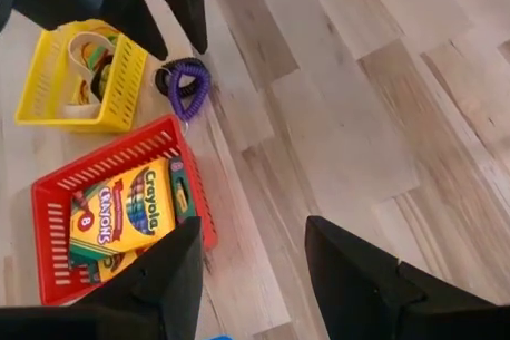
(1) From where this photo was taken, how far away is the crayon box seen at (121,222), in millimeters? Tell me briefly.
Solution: Roughly 296 mm.
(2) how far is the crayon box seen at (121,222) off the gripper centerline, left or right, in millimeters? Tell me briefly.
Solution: Estimate: 98 mm left.
